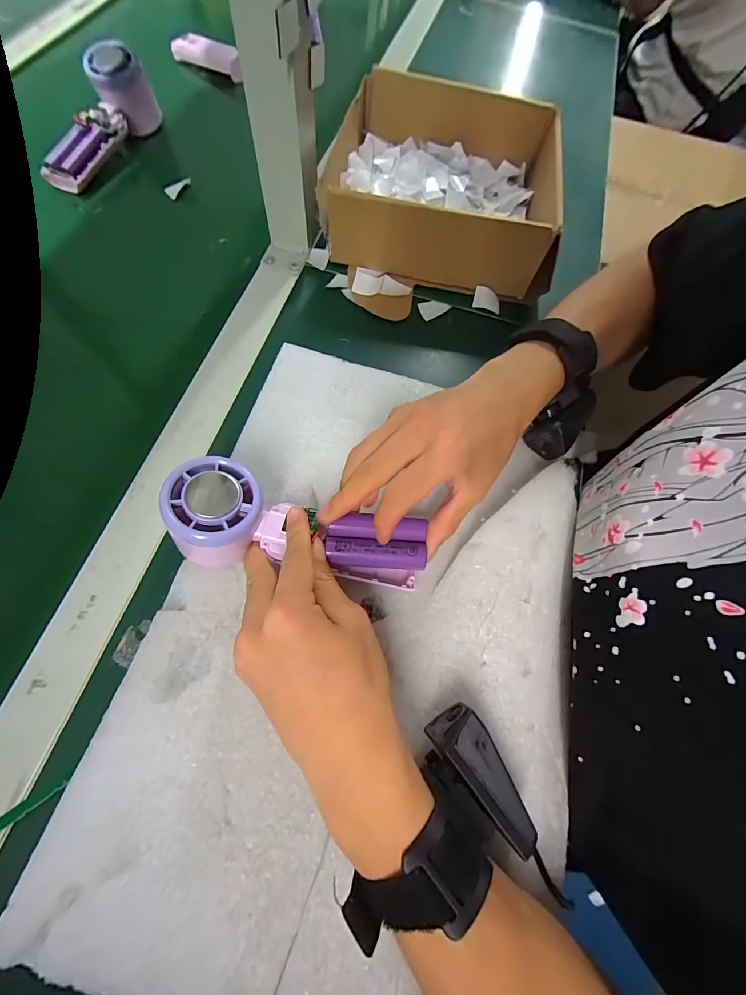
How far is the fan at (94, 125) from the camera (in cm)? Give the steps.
Edges: (122, 41), (64, 192)
Physical size ≈ 17.4 cm
Size in the image = √((122 − 64)² + (192 − 41)²) = 162 px
Focal length ≈ 380 px
Depth = focal length × physical size ÷ size in the image = 380 × 17.4 ÷ 162 = 40.8 cm
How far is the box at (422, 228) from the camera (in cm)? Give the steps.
Edges: (325, 163), (562, 221)
Physical size ≈ 25.1 cm
Size in the image = √((562 − 325)² + (221 − 163)²) = 244 px
Depth = focal length × physical size ÷ size in the image = 380 × 25.1 ÷ 244 = 39.1 cm
